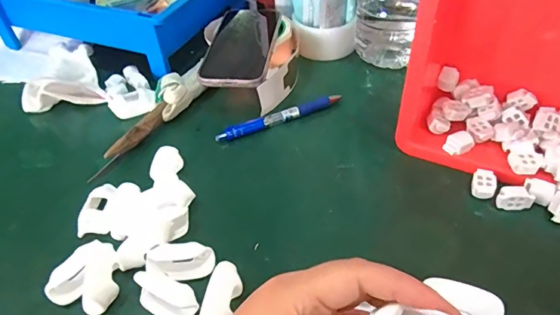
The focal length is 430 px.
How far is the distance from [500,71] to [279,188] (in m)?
0.239

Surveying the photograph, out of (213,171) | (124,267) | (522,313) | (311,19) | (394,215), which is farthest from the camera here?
(311,19)

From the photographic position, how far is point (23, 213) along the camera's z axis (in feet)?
1.322

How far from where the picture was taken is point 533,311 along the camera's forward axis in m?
0.297

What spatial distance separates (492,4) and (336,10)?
0.632ft

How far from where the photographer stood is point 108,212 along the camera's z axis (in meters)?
0.374

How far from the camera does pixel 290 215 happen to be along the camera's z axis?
380 mm

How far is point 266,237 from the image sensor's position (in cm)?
36.5

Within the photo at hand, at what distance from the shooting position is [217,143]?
17.69 inches

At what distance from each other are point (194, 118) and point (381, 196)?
0.737 feet

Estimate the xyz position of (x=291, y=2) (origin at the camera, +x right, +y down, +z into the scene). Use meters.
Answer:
(0.015, -0.199, 0.552)

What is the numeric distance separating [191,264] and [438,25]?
0.307 metres

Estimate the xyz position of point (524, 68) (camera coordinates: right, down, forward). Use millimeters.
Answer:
(229, -83, 403)

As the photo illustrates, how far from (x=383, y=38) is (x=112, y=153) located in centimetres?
33.5

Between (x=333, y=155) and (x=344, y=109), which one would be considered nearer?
(x=333, y=155)

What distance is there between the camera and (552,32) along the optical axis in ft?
1.246

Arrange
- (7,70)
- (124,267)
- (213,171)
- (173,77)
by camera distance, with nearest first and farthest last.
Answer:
(124,267)
(213,171)
(173,77)
(7,70)

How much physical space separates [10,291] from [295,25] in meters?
0.405

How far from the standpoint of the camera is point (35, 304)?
330mm

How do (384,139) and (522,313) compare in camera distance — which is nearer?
(522,313)

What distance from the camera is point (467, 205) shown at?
372 millimetres

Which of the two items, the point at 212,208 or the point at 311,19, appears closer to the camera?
the point at 212,208

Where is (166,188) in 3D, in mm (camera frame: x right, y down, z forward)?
(-99, 27, 376)
